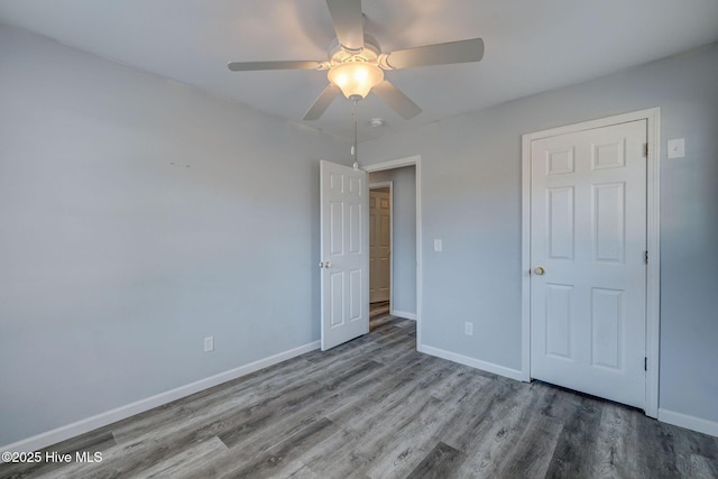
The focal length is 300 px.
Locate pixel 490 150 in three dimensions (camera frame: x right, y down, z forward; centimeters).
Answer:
(121, -81, 277)

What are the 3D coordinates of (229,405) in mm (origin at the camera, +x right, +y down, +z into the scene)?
(-961, 1232, 2244)

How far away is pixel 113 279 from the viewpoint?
2.05 meters

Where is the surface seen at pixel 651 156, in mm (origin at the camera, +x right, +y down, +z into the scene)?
(1975, -561, 2045)

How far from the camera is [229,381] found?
260 cm

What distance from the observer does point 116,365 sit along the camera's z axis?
80.9 inches

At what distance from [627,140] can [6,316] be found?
407cm

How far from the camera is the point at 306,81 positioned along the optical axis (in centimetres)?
228

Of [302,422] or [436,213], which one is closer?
[302,422]

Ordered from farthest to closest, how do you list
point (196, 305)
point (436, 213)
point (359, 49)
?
point (436, 213)
point (196, 305)
point (359, 49)

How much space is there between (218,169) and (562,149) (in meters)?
2.81

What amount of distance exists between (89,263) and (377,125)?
8.74ft

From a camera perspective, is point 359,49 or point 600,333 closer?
point 359,49

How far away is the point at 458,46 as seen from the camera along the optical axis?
130 centimetres

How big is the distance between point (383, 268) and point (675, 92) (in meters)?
4.17

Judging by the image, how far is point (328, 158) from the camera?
351cm

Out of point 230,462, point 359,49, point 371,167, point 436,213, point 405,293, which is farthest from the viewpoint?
point 405,293

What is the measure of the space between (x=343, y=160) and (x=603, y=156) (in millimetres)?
2510

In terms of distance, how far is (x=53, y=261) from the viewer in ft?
6.03

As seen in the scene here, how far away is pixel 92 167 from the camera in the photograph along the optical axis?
1968 mm

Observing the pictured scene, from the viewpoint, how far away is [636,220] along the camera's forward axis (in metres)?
2.11

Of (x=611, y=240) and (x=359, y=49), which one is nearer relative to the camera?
(x=359, y=49)

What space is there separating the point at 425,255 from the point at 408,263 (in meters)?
1.36
